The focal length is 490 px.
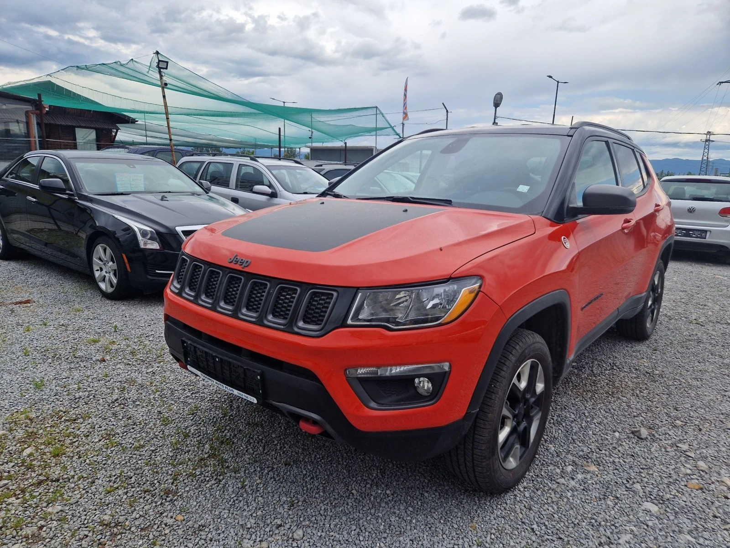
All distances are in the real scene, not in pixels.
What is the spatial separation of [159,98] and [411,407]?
19863 millimetres

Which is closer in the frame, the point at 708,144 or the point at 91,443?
the point at 91,443

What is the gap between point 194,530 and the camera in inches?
80.5

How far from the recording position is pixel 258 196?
8961mm

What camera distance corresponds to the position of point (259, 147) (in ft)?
81.0

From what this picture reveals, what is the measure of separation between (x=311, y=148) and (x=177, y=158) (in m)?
10.5

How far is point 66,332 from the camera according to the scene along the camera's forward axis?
417 centimetres

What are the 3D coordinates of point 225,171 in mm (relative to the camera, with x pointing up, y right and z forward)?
(1999, -2733, 9617)

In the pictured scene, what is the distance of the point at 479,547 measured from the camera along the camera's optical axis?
2012 mm

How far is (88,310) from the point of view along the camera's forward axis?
477 centimetres

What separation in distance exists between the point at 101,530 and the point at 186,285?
1.10 meters

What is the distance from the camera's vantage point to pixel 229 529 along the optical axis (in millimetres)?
2062

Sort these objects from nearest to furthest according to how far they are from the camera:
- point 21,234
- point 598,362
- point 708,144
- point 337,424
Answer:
point 337,424 < point 598,362 < point 21,234 < point 708,144

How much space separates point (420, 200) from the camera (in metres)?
2.80

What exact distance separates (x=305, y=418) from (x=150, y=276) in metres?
3.62

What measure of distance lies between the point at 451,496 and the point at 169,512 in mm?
1266

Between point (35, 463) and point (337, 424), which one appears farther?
point (35, 463)

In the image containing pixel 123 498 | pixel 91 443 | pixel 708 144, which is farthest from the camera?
pixel 708 144

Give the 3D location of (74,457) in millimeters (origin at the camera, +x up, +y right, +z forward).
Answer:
(-928, -1471, 2484)

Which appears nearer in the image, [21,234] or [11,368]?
[11,368]

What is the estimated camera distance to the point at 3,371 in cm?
339

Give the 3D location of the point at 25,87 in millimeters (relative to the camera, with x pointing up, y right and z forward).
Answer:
(6557, -11963, 17297)

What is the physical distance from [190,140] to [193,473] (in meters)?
22.8
